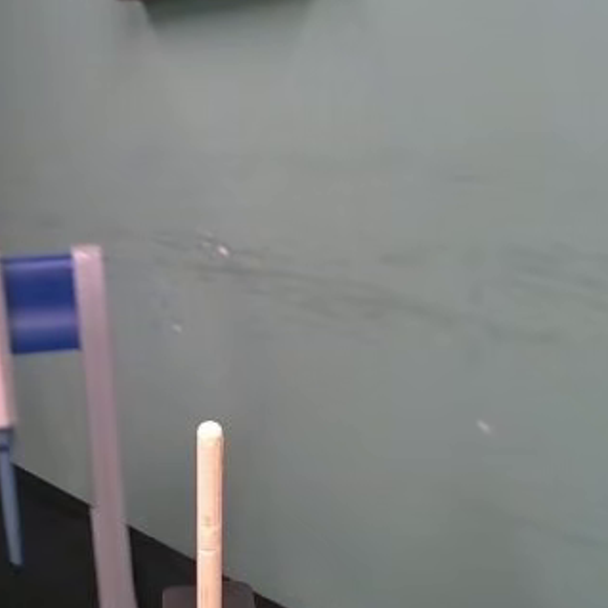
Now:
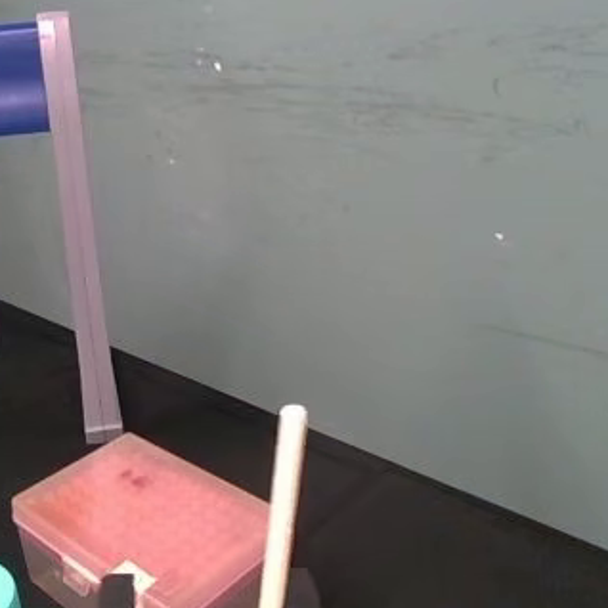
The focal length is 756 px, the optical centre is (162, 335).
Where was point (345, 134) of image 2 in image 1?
[339, 321]
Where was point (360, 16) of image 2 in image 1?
[352, 222]
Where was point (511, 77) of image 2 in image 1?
[487, 287]
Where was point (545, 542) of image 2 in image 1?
out of view
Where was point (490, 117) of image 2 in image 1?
[470, 319]
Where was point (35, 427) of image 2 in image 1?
out of view
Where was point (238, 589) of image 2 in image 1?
out of view
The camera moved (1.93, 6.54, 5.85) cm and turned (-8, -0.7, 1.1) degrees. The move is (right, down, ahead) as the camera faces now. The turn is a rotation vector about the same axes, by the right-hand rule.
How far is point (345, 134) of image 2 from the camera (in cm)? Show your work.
Match in image 1: (339, 321)
Lens distortion: small
Without the rotation = (339, 321) rotated by (8, 0.7, -1.1) degrees = (350, 211)
Parallax in y = 211 − 134 = 77 px
Pixels from centre = 211 − 335 = -124 px
Depth = (focal length × move down − pixels from centre × move ahead) ÷ parallax = (756 × 6.54 − (-124) × 5.85) ÷ 77 = (4944.24 − (-725.4)) ÷ 77 = 5669.64 ÷ 77 = 73.6 cm
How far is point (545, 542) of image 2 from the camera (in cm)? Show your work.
Match in image 1: out of view, so can't triangulate
Estimated depth ≈ 40.1 cm
